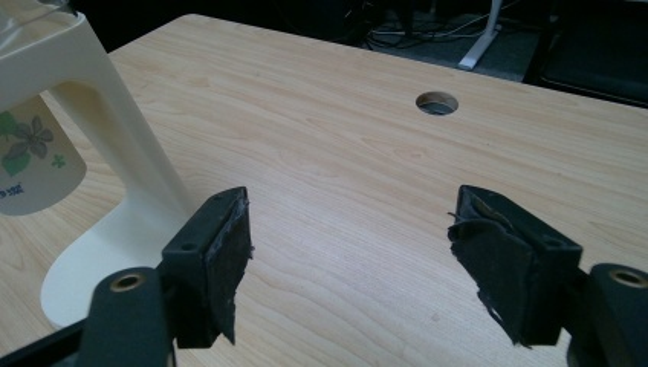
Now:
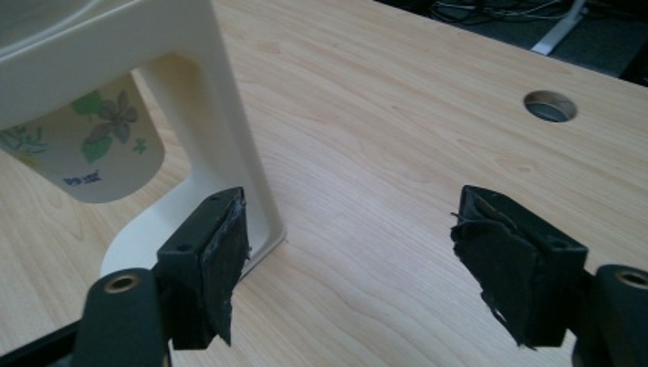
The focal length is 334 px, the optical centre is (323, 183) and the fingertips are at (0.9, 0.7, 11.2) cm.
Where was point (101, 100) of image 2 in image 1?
[15, 124]
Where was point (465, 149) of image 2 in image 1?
[368, 145]
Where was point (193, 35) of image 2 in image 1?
[87, 66]
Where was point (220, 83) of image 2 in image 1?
[120, 102]
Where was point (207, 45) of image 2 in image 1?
[101, 72]
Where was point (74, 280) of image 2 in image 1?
[16, 307]
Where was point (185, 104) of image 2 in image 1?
[98, 127]
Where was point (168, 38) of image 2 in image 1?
[65, 70]
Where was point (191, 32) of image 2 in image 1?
[85, 64]
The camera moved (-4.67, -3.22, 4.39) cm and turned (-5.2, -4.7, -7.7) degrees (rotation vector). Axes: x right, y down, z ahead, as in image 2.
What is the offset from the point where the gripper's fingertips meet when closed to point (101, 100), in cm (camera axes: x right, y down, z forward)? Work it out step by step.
In image 1: (15, 124)
Lens distortion: small
Without the rotation = (15, 124) rotated by (5.2, 4.7, 7.7) degrees = (67, 60)
Parallax in y = 60 − 100 = -40 px
Pixels from centre = 60 − 183 = -123 px
Depth = (focal length × move down − pixels from centre × move ahead) ÷ parallax = (334 × (-3.22) − (-123) × 4.39) ÷ (-40) = (-1075.48 − (-539.97)) ÷ (-40) = -535.51 ÷ (-40) = 13.4 cm
Right of the camera = (x − centre x) × depth ÷ focal length = (101 − 323) × 13.4 ÷ 334 = -8.9 cm
Down from the camera = (y − centre y) × depth ÷ focal length = (100 − 183) × 13.4 ÷ 334 = -3.3 cm
From the fingertips = (right, down, depth) − fingertips = (-8.9, -3.3, 13.4) − (0.9, 0.7, 11.2) = (-9.8, -4.0, 2.2) cm
Between the fingers? no
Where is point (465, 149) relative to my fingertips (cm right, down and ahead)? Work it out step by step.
In image 1: (368, 145)
Lens distortion: small
Without the rotation = (368, 145) rotated by (5.2, 4.7, 7.7) degrees = (404, 122)
Parallax in x = 404 − 465 = -61 px
Pixels from centre = 404 − 323 = 81 px
Depth = (focal length × move right − pixels from centre × move ahead) ÷ parallax = (334 × (-4.67) − 81 × 4.39) ÷ (-61) = (-1559.78 − 355.59) ÷ (-61) = -1915.37 ÷ (-61) = 31.4 cm
Right of the camera = (x − centre x) × depth ÷ focal length = (465 − 323) × 31.4 ÷ 334 = 13.3 cm
Down from the camera = (y − centre y) × depth ÷ focal length = (149 − 183) × 31.4 ÷ 334 = -3.2 cm
From the fingertips = (right, down, depth) − fingertips = (13.3, -3.2, 31.4) − (0.9, 0.7, 11.2) = (12.4, -3.9, 20.2) cm
Between the fingers? no
